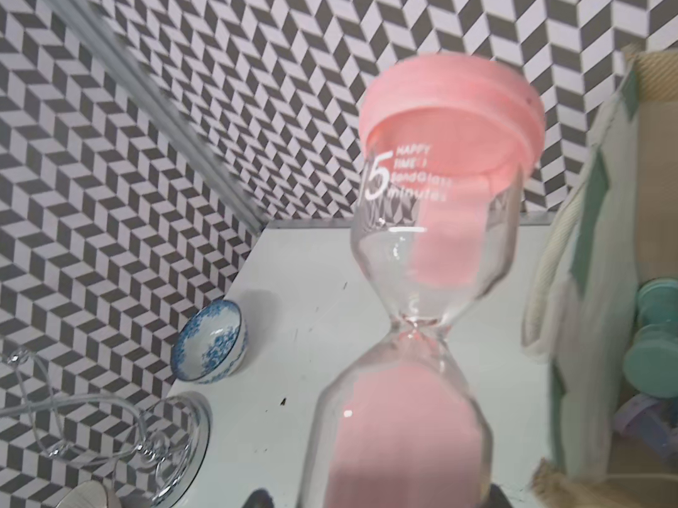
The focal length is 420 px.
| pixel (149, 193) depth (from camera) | 63.6cm |
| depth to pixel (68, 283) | 55.4cm |
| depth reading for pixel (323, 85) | 48.0cm |
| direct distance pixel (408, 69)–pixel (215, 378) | 50.8cm |
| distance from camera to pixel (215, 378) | 53.6cm |
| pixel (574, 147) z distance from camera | 39.8cm |
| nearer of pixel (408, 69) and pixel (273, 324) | pixel (408, 69) |
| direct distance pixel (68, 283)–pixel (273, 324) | 27.8cm |
